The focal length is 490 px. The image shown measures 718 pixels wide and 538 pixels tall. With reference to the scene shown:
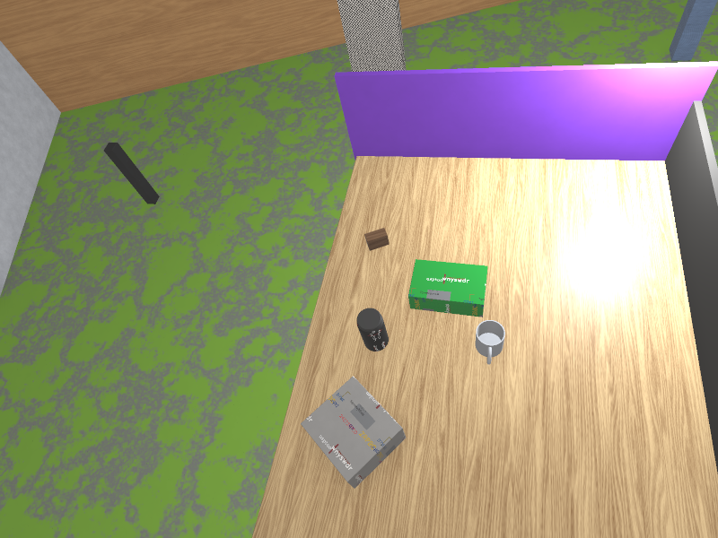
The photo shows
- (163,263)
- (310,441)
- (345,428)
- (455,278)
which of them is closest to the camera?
(345,428)

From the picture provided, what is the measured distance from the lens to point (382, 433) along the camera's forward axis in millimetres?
1183

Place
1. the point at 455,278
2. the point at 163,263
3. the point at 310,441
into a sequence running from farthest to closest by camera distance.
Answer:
the point at 163,263, the point at 455,278, the point at 310,441

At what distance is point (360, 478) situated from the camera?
119.4cm

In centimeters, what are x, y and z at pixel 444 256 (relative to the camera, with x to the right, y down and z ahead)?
(27.2, -3.8, 154.2)

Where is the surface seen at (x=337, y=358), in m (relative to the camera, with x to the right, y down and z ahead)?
(-0.064, 0.261, 1.418)

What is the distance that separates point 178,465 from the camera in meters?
2.105

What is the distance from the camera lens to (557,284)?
4.666 feet

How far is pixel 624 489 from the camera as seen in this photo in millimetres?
1116

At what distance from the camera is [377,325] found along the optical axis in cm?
129.2

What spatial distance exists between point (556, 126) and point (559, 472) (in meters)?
1.042

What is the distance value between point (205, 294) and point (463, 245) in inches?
61.13

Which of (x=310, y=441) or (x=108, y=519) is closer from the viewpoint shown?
(x=310, y=441)

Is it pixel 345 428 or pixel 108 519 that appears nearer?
pixel 345 428

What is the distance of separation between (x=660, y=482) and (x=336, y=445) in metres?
0.751

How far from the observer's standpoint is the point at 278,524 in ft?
3.948

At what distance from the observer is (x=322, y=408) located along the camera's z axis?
4.080 feet

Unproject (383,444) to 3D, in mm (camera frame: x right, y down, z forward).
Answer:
(59, 422, 1169)

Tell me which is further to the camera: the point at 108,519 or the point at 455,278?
the point at 108,519

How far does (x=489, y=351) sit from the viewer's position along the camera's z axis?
4.183 feet

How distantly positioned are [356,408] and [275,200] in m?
1.869

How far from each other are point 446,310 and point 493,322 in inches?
6.03

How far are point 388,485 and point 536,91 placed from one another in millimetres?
1202
